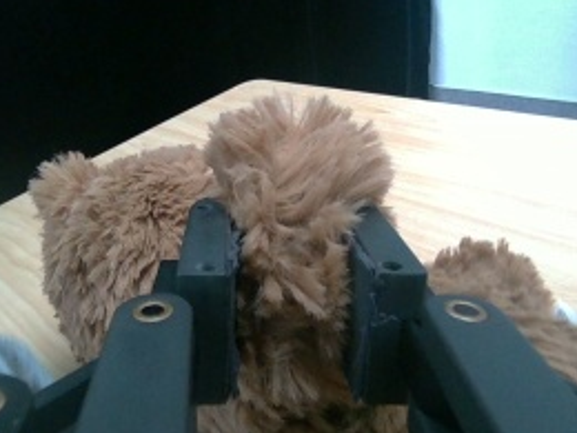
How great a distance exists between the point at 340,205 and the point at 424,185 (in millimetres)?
292

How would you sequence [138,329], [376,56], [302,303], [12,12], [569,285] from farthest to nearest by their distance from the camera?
[376,56], [12,12], [569,285], [302,303], [138,329]

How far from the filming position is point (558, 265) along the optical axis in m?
0.285

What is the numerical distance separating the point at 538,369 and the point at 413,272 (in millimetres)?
22

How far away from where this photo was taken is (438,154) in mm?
406

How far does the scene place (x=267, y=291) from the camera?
3.35 inches

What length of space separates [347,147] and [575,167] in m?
0.323

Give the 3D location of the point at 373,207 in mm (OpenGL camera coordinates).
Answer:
(17, 2, -99)

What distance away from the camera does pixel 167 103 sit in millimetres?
1387

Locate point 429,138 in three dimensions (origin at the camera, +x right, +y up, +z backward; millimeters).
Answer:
(121, 67, -430)

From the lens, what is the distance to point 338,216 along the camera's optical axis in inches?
3.65

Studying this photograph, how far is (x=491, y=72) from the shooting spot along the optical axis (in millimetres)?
1748

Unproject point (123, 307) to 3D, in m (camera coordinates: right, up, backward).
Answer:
(-0.024, -0.013, -0.068)

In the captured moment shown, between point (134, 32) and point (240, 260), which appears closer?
point (240, 260)

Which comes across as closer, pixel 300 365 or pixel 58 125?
pixel 300 365

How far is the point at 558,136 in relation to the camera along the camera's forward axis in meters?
0.401

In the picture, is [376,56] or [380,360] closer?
[380,360]

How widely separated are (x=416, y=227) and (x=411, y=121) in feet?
0.559

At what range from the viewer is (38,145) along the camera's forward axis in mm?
1139

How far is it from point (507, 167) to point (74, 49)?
1099 mm

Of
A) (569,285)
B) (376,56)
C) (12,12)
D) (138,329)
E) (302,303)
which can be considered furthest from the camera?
(376,56)

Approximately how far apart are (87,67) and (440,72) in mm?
1286

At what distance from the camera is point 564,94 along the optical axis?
1646 millimetres
